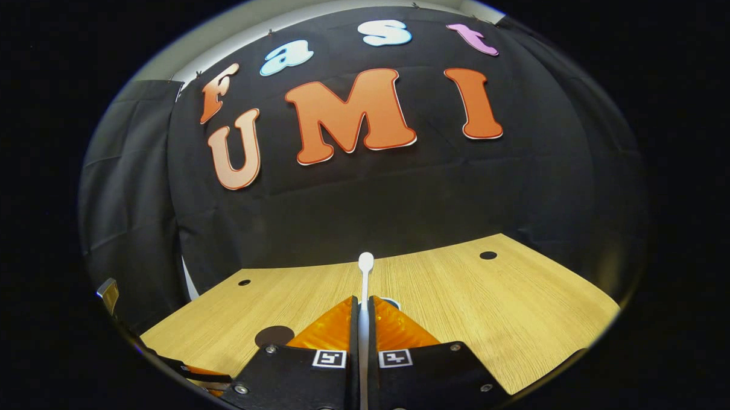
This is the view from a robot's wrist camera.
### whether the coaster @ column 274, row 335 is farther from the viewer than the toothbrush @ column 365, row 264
Yes.

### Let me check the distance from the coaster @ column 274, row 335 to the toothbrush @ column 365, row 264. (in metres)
0.322 m.

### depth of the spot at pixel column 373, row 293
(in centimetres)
42.1 cm.

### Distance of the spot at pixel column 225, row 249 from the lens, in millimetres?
611 mm.

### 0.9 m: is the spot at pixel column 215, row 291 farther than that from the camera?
No.

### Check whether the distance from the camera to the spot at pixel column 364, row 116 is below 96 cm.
Yes.

